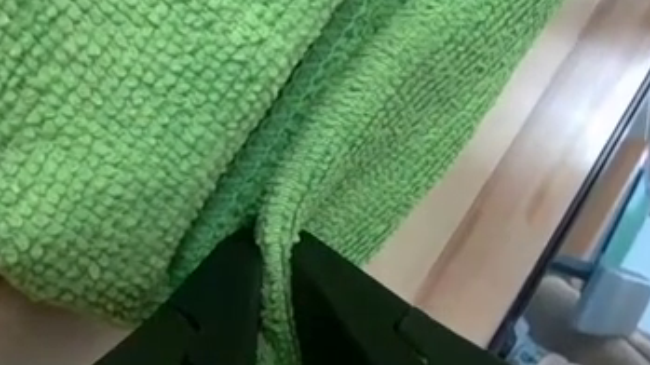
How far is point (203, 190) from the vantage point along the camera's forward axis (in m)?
0.102

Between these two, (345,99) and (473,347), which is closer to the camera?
(473,347)

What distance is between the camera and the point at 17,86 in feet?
0.255

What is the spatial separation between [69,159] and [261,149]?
0.036m

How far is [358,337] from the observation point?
0.069 meters

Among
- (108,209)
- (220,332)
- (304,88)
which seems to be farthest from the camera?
(304,88)

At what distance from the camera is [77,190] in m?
0.086

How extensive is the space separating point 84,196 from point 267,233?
31mm

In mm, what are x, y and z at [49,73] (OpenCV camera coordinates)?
(-39, -16, 81)

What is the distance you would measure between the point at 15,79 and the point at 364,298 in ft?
0.182

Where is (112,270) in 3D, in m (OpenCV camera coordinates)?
(-0.035, 0.014, 0.095)

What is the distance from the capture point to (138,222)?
0.311ft

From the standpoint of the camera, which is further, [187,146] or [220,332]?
[187,146]

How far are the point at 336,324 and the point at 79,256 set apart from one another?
4.2 cm

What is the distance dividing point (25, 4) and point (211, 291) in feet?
0.151

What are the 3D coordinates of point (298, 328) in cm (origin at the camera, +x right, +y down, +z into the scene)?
(-0.4, 2.2, 9.1)

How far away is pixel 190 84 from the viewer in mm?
96

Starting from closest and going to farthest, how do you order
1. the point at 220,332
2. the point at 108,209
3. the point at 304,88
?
the point at 220,332 < the point at 108,209 < the point at 304,88

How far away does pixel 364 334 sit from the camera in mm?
70

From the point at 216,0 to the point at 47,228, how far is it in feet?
0.148

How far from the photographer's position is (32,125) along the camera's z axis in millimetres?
81

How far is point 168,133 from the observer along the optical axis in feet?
0.311
